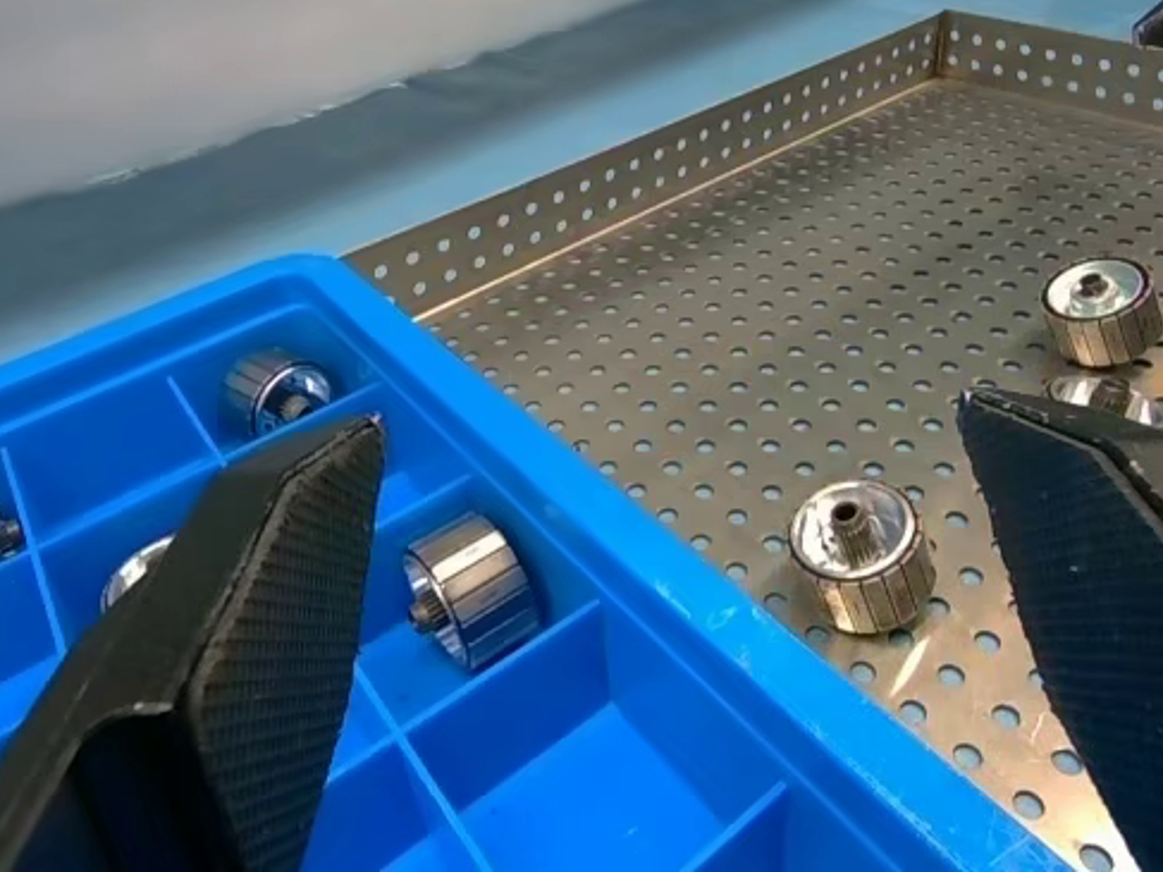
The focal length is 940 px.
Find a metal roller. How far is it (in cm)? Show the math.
Location: (1102, 311)
Opposite edges: (1085, 260), (1120, 364)
Size in pixels = √((1120 - 1085)² + (364 - 260)²) = 110 px
Real size ≈ 4.0 cm
Distance from the camera = focal length × real size / size in pixels = 940 × 4.0 / 110 = 34.2 cm
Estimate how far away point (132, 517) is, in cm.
26.6
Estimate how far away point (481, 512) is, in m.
0.255
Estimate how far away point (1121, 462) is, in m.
0.078
